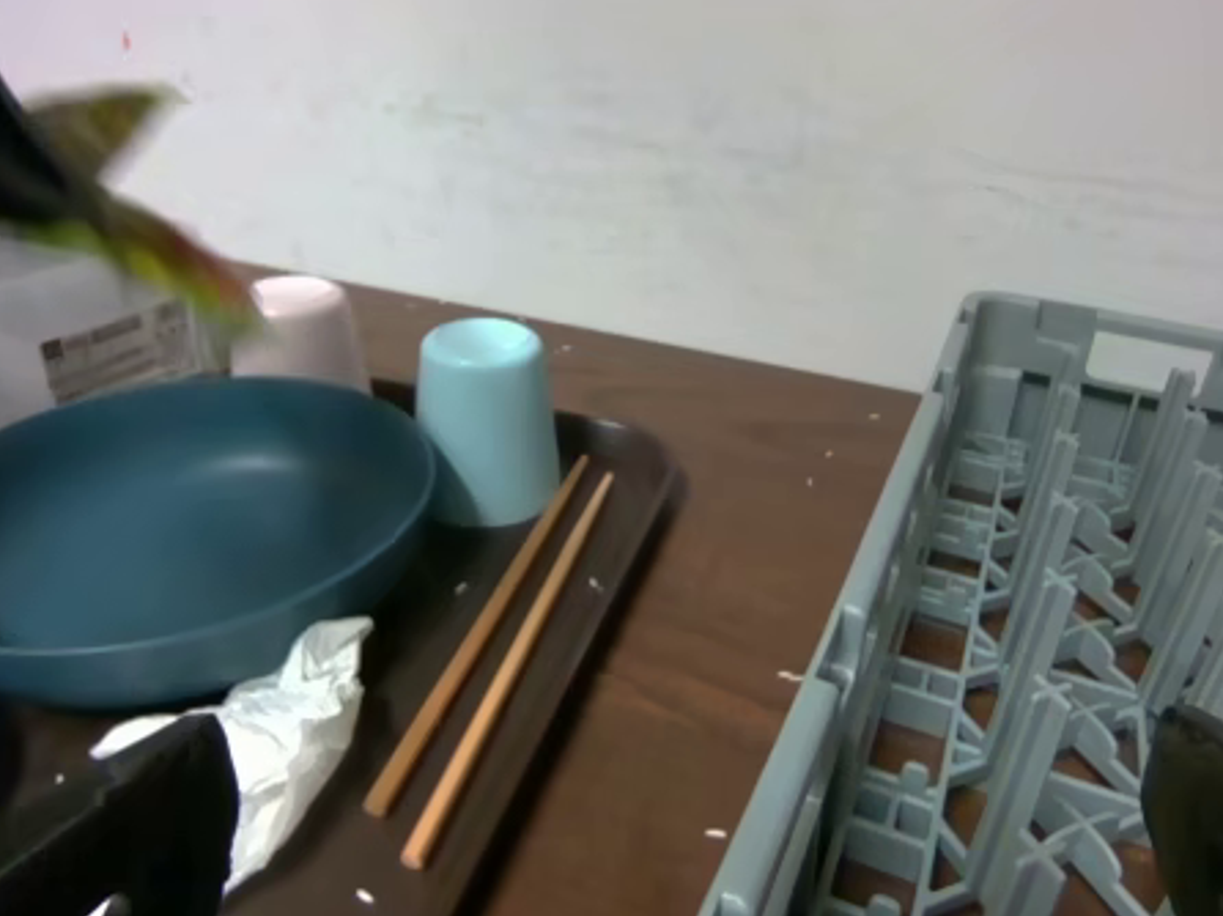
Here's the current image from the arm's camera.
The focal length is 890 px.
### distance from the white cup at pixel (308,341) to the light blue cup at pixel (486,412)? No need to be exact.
They're about 4 inches apart.

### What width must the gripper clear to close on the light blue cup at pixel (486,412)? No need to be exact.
About 2 inches.

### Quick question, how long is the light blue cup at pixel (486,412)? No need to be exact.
It's about 4 inches long.

